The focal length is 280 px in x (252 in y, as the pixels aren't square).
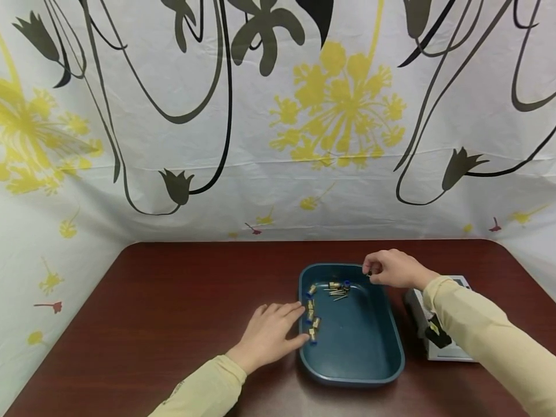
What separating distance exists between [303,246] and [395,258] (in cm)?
33.6

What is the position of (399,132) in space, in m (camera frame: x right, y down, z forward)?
(0.225, -0.156, 0.511)

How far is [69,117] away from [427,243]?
877mm

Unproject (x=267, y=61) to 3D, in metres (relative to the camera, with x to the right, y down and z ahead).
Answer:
(-0.016, -0.256, 0.432)

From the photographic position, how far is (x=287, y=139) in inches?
20.37

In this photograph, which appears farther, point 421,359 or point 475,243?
point 475,243

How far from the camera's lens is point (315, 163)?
55.5 centimetres

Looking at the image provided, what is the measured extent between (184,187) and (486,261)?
730mm

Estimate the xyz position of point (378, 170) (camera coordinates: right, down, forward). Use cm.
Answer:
(20.6, -8.7, 56.7)

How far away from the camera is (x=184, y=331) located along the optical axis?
55.7cm

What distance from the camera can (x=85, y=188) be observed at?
1.934 feet

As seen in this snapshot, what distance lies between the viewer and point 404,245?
768 mm

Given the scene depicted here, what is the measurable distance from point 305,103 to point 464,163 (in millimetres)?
373

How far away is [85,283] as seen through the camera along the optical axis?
2.022 feet

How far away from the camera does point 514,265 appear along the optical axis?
647 mm

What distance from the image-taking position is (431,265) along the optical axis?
0.690 metres

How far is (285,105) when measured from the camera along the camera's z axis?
47.5 centimetres

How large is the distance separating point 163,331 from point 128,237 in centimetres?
31.0

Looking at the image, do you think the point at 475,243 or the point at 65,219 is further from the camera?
the point at 475,243

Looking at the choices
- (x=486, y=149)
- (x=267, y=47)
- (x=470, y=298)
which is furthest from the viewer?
(x=486, y=149)

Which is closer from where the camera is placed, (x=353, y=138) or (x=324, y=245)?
(x=353, y=138)

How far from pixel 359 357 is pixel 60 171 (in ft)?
2.265

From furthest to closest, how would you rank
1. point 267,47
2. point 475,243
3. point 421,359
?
point 475,243
point 421,359
point 267,47
